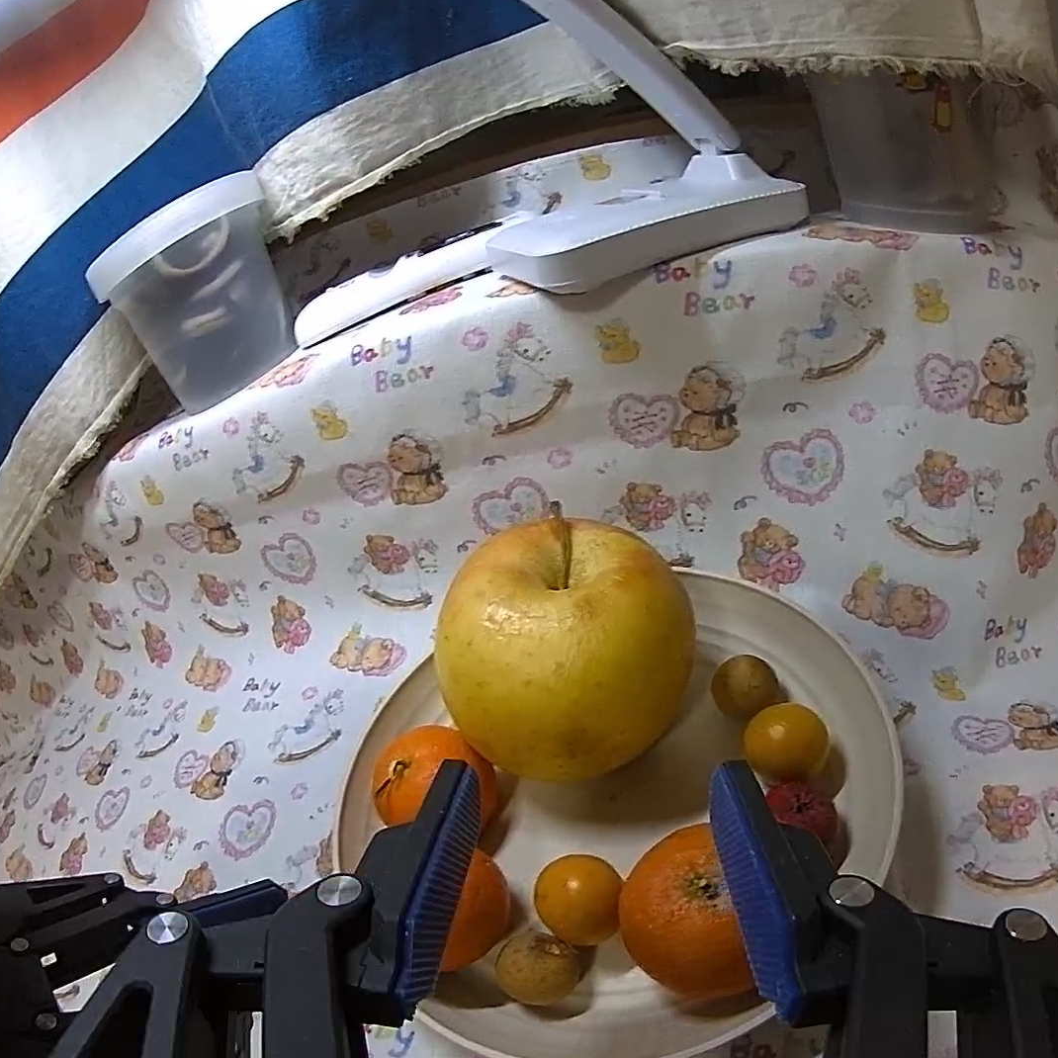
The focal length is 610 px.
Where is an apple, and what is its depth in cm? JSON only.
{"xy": [566, 626], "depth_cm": 17.3}
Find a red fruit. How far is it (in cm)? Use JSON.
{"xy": [796, 805], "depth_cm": 16.7}
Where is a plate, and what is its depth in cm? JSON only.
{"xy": [621, 1019], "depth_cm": 14.7}
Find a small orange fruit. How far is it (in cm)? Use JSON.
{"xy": [675, 912], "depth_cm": 13.7}
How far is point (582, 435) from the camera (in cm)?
24.9
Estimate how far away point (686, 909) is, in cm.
13.6
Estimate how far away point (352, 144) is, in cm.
19.4
